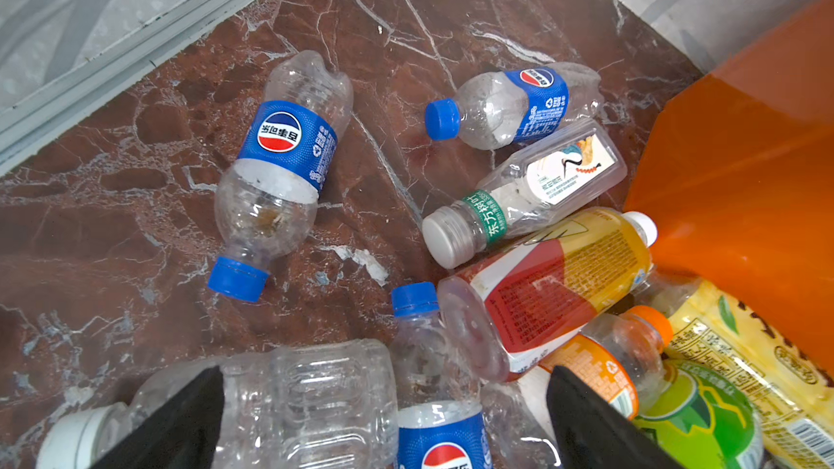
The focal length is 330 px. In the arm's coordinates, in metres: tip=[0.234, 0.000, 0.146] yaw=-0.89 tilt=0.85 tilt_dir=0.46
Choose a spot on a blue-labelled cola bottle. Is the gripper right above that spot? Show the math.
Blue-labelled cola bottle: at (444, 447)
Where the gripper would land: (340, 365)
Gap right in the picture: about 0.054 m
Gap up in the picture: about -0.036 m
Picture right, in the arm's axes = (cos(yaw), sin(yaw)) = (cos(-0.89), sin(-0.89)) = (0.629, -0.777)
Picture up, in the arm's axes = (-sin(yaw), cos(yaw)) = (0.777, 0.629)
Move = gap right * picture right + gap up * picture up = 0.054 * (0.629, -0.777) + (-0.036) * (0.777, 0.629) = (0.006, -0.065) m
Goal = tip + move = (0.234, 0.000) + (0.006, -0.065) = (0.240, -0.065) m
Length of the move = sqrt(0.006^2 + (-0.065)^2) = 0.065 m
Lined up (within 0.02 m)? 0.065 >= 0.02, so no
